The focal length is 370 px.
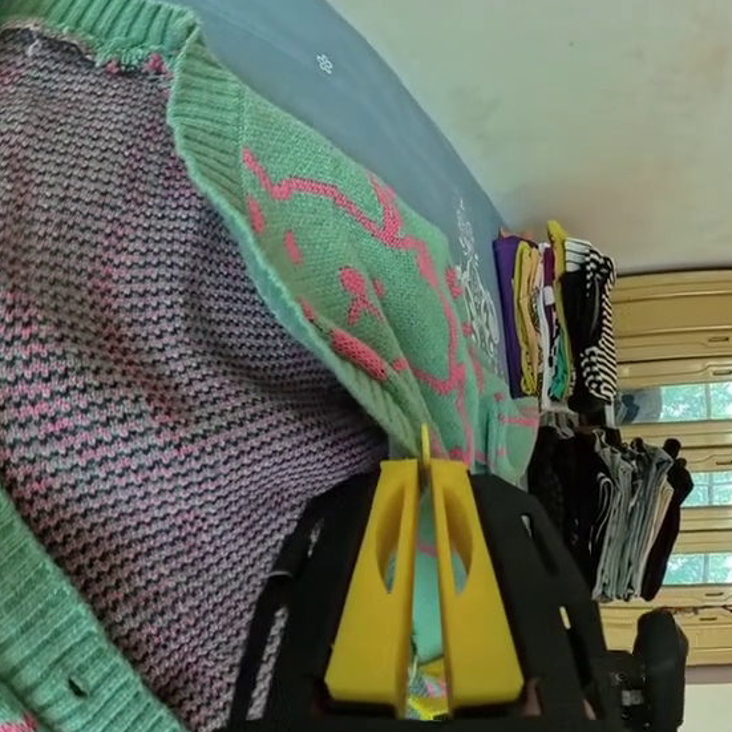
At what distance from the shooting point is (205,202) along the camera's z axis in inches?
7.35

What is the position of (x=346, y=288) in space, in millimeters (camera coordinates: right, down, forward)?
(-13, -48, 235)

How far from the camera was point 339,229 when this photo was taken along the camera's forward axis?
0.244m

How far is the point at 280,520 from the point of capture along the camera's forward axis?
0.189 m

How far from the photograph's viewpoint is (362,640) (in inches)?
2.30

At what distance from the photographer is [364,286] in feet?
0.803

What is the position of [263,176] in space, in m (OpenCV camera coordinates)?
(-0.060, -0.111, 0.207)

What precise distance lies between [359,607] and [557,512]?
866mm

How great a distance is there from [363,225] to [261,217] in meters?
0.086

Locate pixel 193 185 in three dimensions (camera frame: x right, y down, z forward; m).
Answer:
(-0.090, -0.098, 0.181)

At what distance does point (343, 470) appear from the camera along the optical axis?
0.740ft

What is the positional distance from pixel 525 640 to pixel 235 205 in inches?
8.50

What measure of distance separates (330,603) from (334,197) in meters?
0.242

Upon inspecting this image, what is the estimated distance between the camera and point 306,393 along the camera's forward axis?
218 millimetres

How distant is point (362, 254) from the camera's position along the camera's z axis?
264mm

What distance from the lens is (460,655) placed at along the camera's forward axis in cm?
5.3
